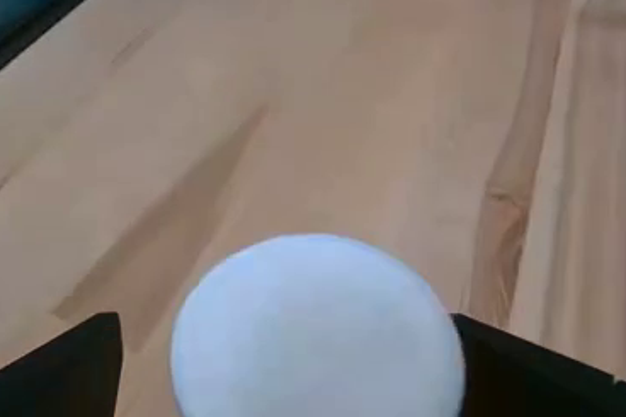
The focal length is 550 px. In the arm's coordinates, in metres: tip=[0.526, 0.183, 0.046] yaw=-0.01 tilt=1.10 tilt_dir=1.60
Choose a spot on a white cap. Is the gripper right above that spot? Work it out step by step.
White cap: pixel (318, 363)
Spot straight below the gripper: (289, 334)
Offset right in the image ≈ 0.004 m
Offset up in the image ≈ -0.016 m
Image right, in the arm's axes = (cos(yaw), sin(yaw)) = (cos(-0.01), sin(-0.01)) = (1.000, -0.010)
Image up, in the arm's axes = (-sin(yaw), cos(yaw)) = (0.010, 1.000)
Move = offset right · image right + offset up · image up = 0.004 · (1.000, -0.010) + (-0.016) · (0.010, 1.000) = (0.004, -0.016) m
Target = tip + move = (0.526, 0.183) + (0.004, -0.016) = (0.530, 0.167) m
Distance to move = √(0.004² + (-0.016)²) = 0.016 m
Lined up (within 0.02 m)? 0.016 < 0.02, so yes
